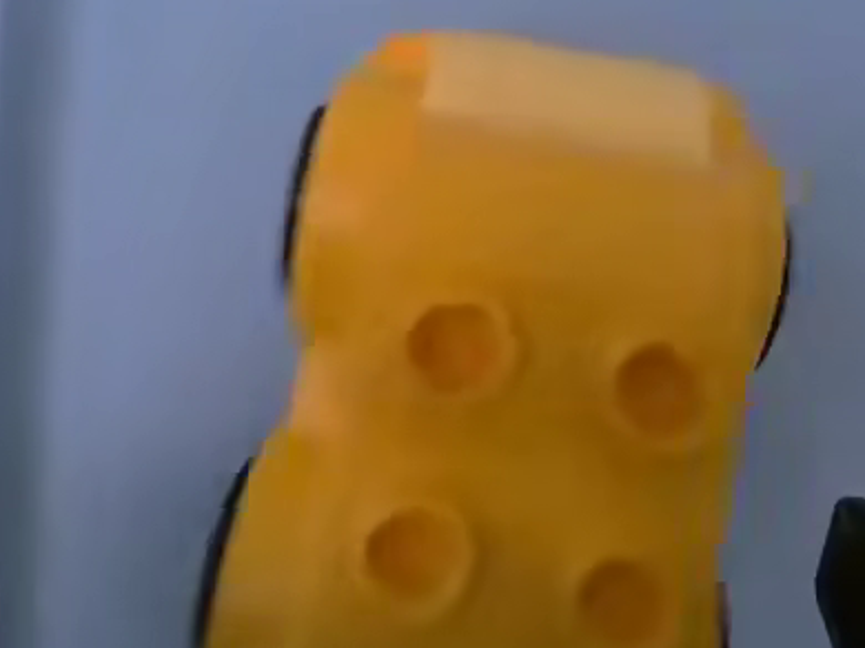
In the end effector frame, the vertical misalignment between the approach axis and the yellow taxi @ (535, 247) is 4 cm up.
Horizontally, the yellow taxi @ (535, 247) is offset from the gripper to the right.
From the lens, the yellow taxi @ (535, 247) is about 7 cm away.
